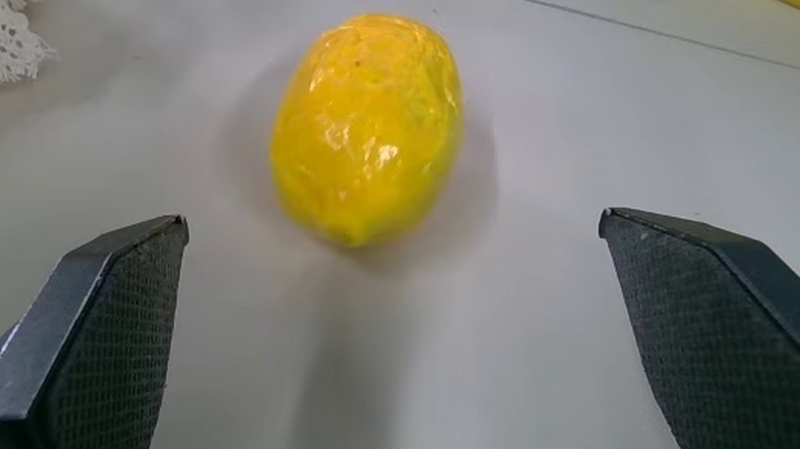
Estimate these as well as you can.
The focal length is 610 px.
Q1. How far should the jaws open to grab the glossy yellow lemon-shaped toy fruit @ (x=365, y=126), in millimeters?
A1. Roughly 47 mm.

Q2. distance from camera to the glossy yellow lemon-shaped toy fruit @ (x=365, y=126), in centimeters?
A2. Roughly 14.2 cm.

